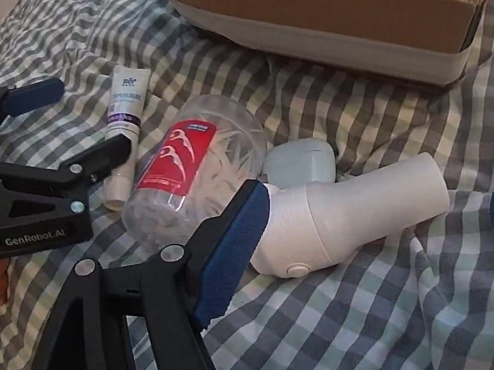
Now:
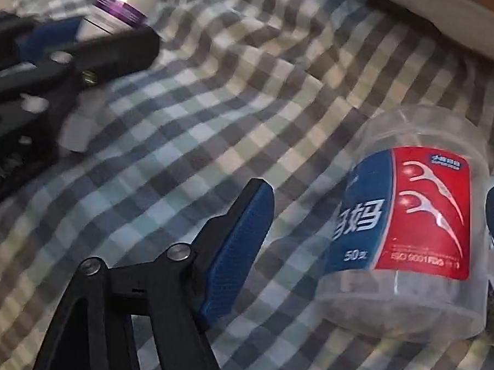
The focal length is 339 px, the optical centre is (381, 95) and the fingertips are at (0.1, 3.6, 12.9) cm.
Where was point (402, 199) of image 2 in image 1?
[162, 150]
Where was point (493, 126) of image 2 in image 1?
[282, 105]
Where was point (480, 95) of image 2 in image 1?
[275, 83]
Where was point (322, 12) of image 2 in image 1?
[158, 51]
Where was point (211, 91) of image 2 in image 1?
[76, 126]
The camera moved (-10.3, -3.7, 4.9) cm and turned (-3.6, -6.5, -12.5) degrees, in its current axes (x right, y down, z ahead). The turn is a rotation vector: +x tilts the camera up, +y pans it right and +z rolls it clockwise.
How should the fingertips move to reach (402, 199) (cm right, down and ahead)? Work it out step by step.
In image 1: (162, 150)
Lens distortion: too large to triangulate
Depth by eye ≈ 10.6 cm
Right of the camera ≈ 0.7 cm
Down from the camera ≈ 3.4 cm
Offset = (right, down, depth) - fingertips = (0.7, 3.4, 10.6) - (0.1, 3.6, 12.9) = (0.6, -0.2, -2.3) cm
Between the fingers? yes
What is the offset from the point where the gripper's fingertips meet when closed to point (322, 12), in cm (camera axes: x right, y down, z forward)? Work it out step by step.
In image 1: (158, 51)
Lens distortion: too large to triangulate
Depth by eye ≈ 18.8 cm
Right of the camera ≈ -3.4 cm
Down from the camera ≈ -4.8 cm
Offset = (right, down, depth) - fingertips = (-3.4, -4.8, 18.8) - (0.1, 3.6, 12.9) = (-3.5, -8.4, 5.9) cm
Between the fingers? no
